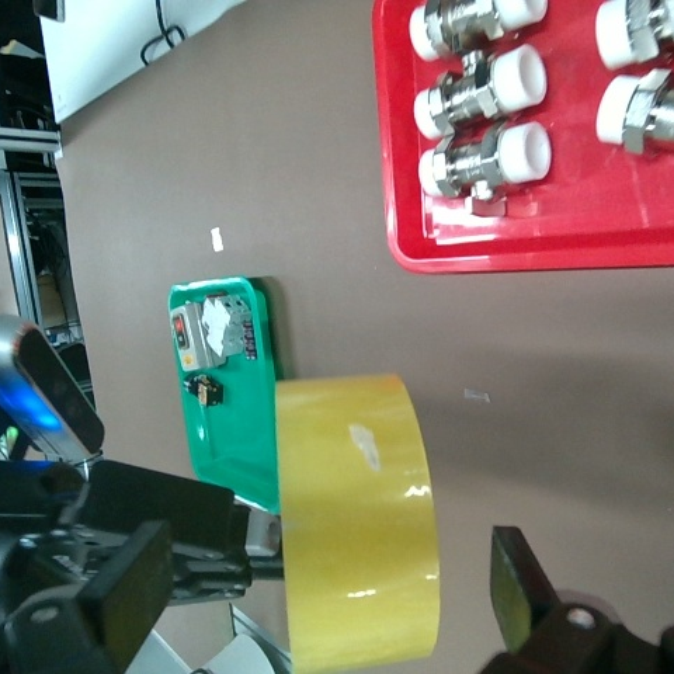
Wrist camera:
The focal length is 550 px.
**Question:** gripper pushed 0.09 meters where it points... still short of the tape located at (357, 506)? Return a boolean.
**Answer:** False

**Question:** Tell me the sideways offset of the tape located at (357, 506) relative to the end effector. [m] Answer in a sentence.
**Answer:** The lateral move that lines the hand up with the tape located at (357, 506) is 0.005 meters to the right.

